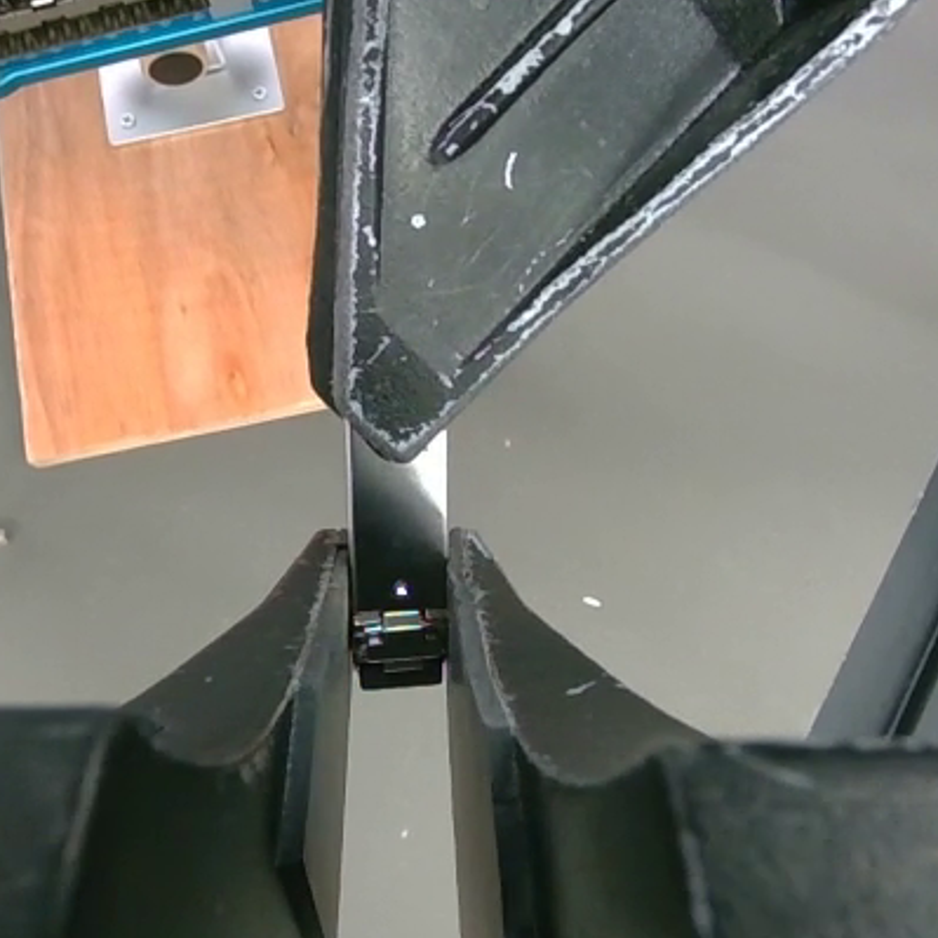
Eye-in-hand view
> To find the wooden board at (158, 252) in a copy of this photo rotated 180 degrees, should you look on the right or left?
right
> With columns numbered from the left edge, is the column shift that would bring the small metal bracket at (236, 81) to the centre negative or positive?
positive
